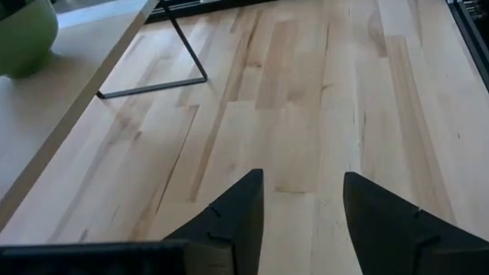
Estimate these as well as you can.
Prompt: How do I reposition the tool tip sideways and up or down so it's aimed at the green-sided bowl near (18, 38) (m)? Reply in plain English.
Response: Just 0.237 m to the left and 0.045 m up.

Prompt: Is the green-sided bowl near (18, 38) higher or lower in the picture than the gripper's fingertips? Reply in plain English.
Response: The green-sided bowl near (18, 38) is higher in the picture.

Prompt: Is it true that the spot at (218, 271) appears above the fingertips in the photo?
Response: No.

